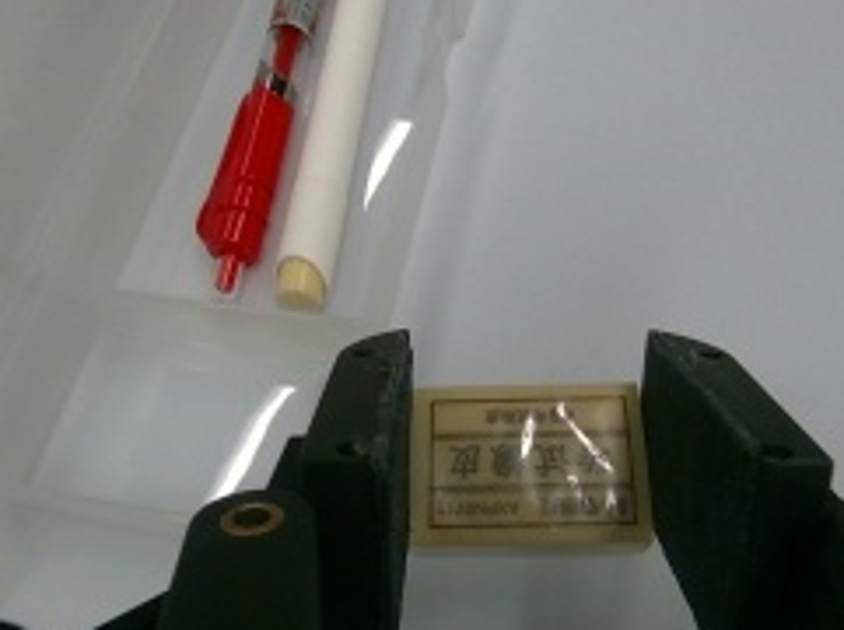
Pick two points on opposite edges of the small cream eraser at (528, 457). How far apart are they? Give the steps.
Physical size ≈ 2.1 cm
Opposite edges: (527, 385), (531, 546)
Apparent size = √((531 - 527)² + (546 - 385)²) = 161 px
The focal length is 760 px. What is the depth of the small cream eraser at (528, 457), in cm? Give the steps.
Depth = focal length · physical size / apparent size = 760 · 2.1 / 161 = 9.9 cm
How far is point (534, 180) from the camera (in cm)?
17.6
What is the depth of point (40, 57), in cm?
21.7
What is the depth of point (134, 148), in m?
0.20
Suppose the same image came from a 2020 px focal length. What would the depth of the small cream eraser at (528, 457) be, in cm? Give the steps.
Depth = focal length · physical size / apparent size = 2020 · 2.1 / 161 = 26.3 cm
